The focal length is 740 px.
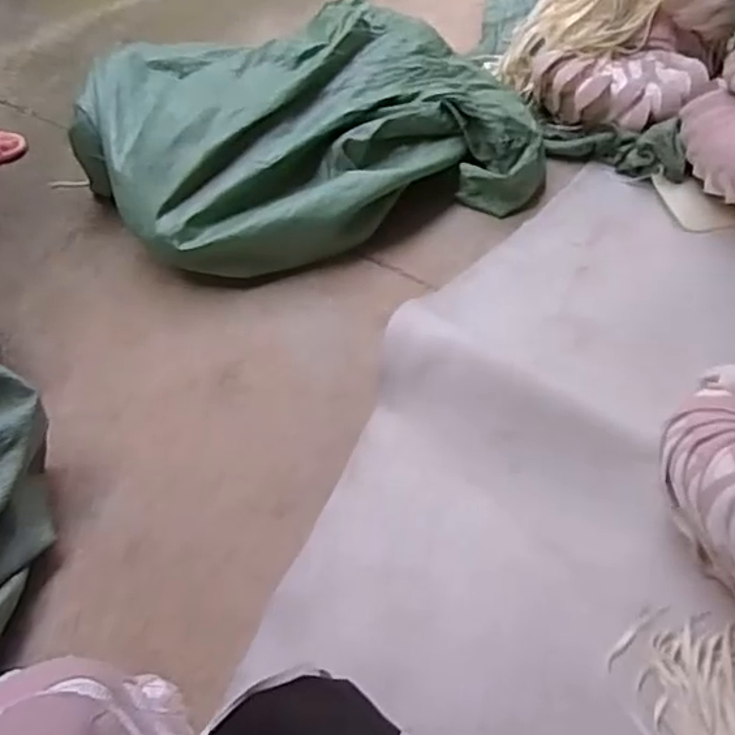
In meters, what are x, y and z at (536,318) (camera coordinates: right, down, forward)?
(0.281, -0.081, 1.233)

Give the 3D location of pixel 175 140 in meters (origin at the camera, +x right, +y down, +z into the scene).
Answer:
(-0.330, -0.391, 1.271)

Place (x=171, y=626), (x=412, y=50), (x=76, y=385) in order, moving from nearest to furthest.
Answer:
(x=171, y=626) < (x=76, y=385) < (x=412, y=50)

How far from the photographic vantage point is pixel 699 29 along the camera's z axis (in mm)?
1488

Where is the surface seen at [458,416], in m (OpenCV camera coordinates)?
(0.134, 0.072, 1.102)

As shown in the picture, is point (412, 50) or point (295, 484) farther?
point (412, 50)

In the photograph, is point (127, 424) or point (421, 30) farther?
point (421, 30)

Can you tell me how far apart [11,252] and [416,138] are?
799mm

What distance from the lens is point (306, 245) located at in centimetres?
131.7

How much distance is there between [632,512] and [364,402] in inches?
16.24

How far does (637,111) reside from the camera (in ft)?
4.814

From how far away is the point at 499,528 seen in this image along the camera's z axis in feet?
3.378

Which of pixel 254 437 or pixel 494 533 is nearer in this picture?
pixel 494 533

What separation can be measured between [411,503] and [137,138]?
808 millimetres

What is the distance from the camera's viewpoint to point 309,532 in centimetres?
101.8

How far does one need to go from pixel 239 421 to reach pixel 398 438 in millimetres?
257

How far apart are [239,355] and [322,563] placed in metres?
0.419

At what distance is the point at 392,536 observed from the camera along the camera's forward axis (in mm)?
1008

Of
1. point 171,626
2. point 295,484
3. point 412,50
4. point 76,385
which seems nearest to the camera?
point 171,626

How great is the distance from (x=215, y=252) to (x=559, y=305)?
0.598m

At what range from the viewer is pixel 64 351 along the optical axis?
1.244 metres

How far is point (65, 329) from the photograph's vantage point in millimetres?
1287

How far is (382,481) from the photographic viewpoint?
41.23 inches
